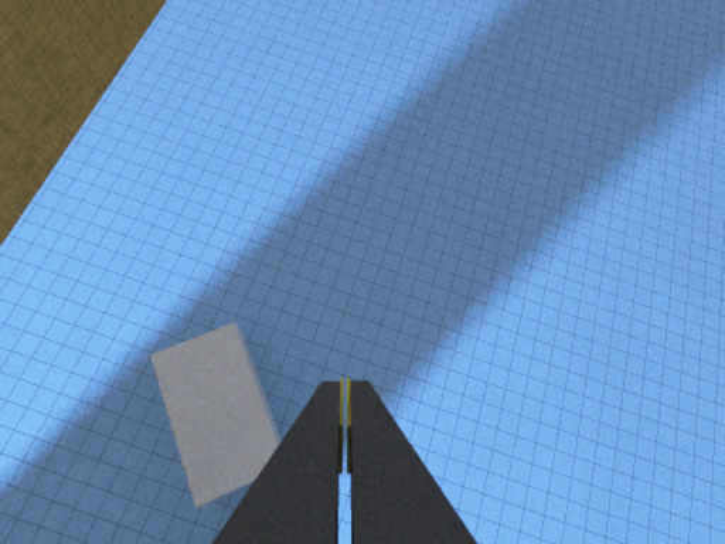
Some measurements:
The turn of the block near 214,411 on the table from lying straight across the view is 66°.
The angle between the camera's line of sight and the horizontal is 71°.
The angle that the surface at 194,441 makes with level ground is 0°.
